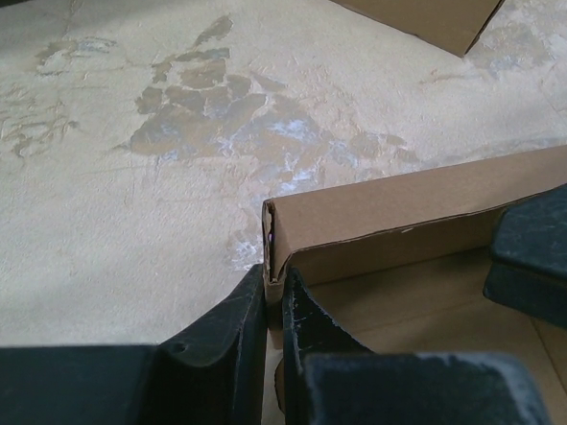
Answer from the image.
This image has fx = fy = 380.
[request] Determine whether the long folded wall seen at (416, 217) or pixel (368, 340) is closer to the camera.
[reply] the long folded wall seen at (416, 217)
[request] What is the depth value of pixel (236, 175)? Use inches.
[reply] 8.0 in
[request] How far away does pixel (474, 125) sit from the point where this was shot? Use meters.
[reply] 0.232 m
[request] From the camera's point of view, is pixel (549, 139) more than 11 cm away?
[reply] yes
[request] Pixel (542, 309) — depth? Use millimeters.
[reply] 119 mm
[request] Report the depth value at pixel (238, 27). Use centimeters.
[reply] 24.7 cm
